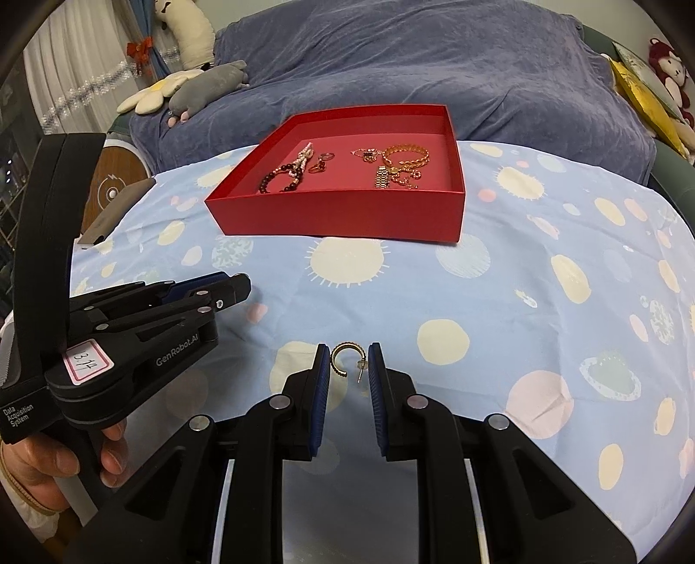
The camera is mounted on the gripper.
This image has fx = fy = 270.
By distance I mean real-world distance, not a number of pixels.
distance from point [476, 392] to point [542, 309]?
8.3cm
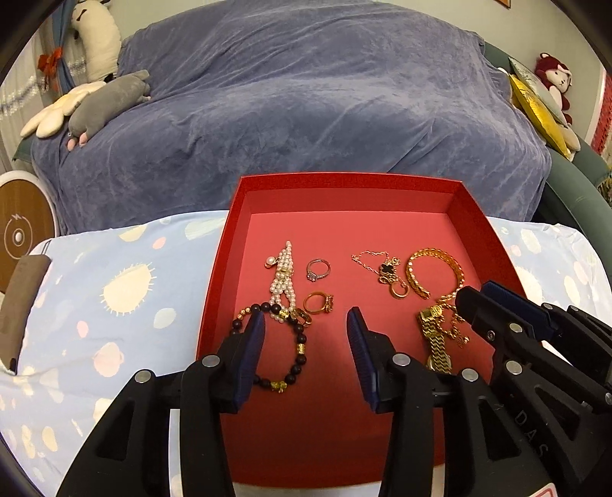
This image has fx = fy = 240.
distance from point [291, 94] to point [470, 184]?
62.2cm
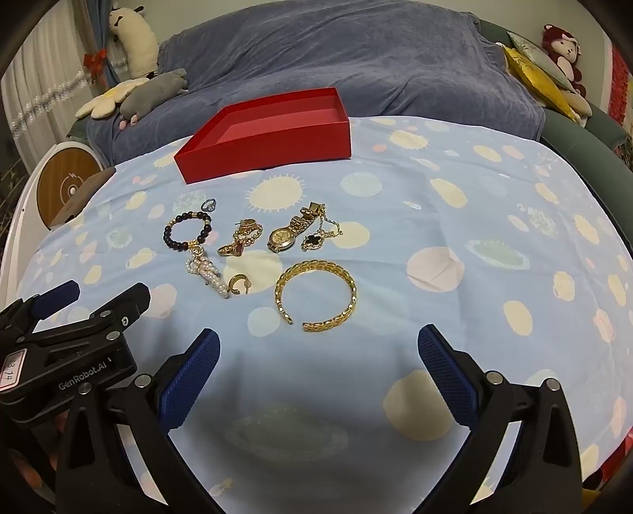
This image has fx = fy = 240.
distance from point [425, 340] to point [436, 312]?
6.1cm
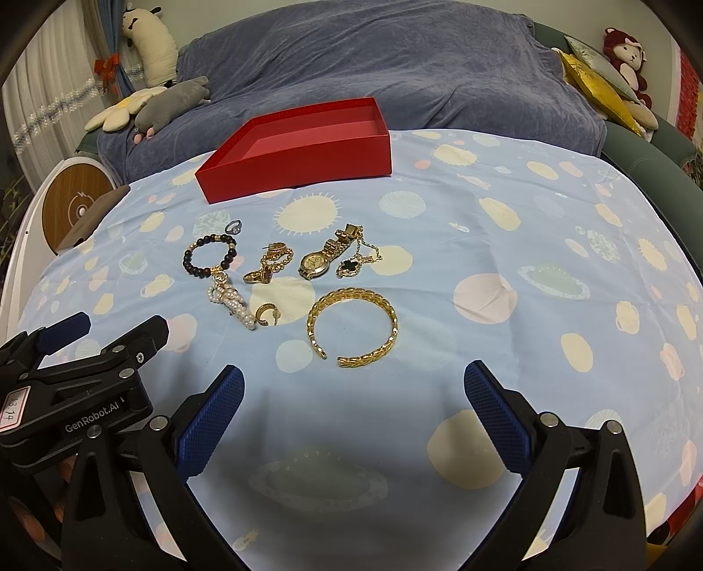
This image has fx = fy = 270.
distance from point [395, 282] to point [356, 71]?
111.2cm
